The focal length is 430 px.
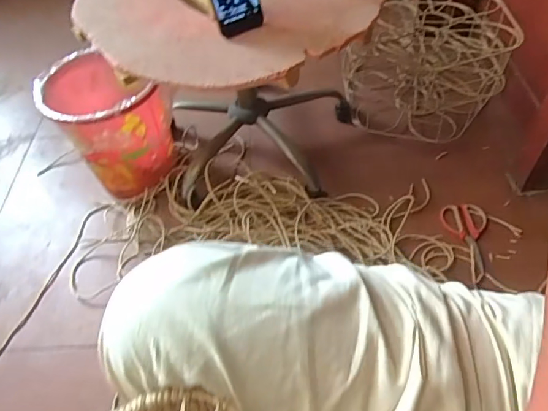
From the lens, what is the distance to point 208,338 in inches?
10.59

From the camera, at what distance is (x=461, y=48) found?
1.077 m

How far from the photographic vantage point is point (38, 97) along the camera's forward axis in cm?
82.6

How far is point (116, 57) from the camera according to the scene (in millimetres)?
665

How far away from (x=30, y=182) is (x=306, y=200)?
0.655 m

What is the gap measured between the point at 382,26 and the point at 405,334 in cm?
104.0

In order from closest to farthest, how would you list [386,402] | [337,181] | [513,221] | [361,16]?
[386,402], [361,16], [513,221], [337,181]

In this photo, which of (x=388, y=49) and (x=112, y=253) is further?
(x=388, y=49)

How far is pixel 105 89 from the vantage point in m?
0.975

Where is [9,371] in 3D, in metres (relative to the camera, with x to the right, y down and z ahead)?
(-0.479, 0.300, 0.786)

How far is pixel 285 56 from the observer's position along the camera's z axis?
2.128 ft

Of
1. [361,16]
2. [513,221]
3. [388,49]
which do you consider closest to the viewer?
[361,16]

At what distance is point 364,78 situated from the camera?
118.2 cm

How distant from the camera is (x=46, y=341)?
2.636 feet

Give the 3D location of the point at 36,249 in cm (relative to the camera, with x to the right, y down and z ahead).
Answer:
(-50.8, 9.5, 92.9)

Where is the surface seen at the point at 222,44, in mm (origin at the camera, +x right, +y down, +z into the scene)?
(-78, -245, 661)

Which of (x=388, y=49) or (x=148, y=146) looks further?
(x=388, y=49)

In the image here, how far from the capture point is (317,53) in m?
0.650

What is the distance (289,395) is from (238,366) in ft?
0.124

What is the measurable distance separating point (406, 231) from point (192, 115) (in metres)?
0.616

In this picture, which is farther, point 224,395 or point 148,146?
point 148,146

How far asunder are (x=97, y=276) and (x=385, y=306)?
0.719 meters

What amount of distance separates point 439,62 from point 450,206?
16.02 inches
